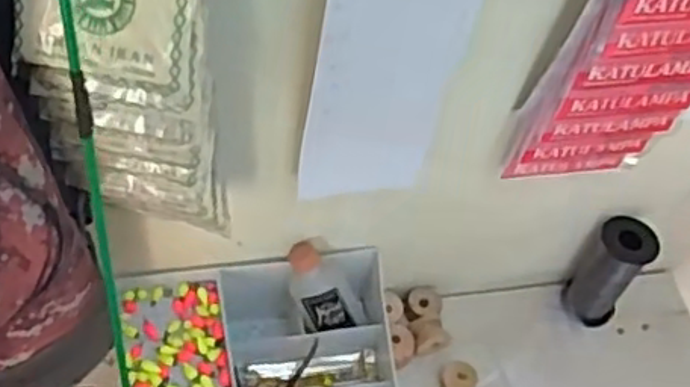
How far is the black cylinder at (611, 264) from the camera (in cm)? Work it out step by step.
Endpoints: (643, 221), (571, 314)
True span ≈ 11.0 cm
Apparent span = sqrt((643 - 571)^2 + (314 - 221)^2) = 118 px
Focal length ≈ 880 px
Depth = focal length * true span / apparent span = 880 * 11.0 / 118 = 82.0 cm
